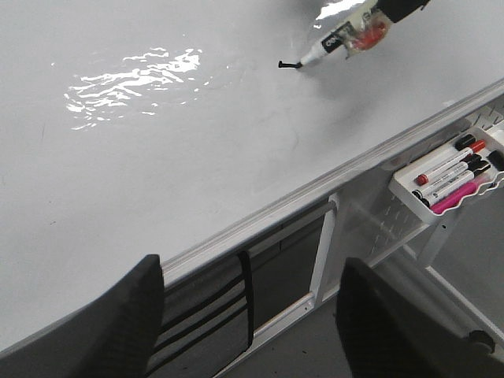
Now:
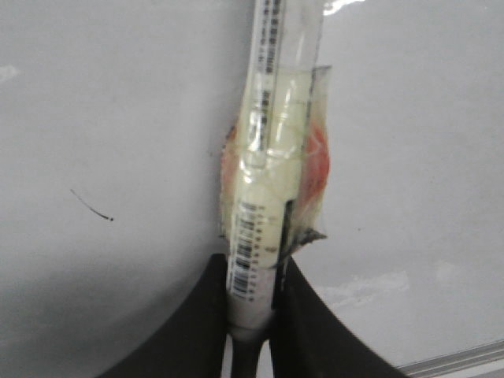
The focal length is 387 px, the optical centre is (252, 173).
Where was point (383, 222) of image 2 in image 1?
[105, 196]
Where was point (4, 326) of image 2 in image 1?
out of view
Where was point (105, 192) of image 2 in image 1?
out of view
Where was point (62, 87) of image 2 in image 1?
out of view
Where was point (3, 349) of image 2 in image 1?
out of view
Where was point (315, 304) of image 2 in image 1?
on the gripper
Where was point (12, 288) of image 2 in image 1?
out of view
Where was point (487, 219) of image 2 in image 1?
[157, 184]
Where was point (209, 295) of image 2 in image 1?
on the gripper
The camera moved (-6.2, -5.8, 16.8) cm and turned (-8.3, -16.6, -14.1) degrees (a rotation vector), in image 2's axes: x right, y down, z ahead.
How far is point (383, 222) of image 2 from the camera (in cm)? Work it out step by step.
Same point in image 1: (105, 196)
Lens distortion: small
With the camera's turn undone = (105, 196) rotated by (8.3, 16.6, 14.1) degrees = (228, 119)
Disparity in x = 228 - 383 = -155 px
Pixels from centre = 228 - 252 = -24 px
Depth = (focal length · move right - pixels from centre · move ahead) / disparity = (387 · (-6.2) - (-24) · 16.8) / (-155) = (-2399.4 - (-403.2)) / (-155) = -1996.2 / (-155) = 12.9 cm
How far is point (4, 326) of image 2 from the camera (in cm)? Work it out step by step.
Same point in image 1: out of view, so can't triangulate
Depth ≈ 12.6 cm
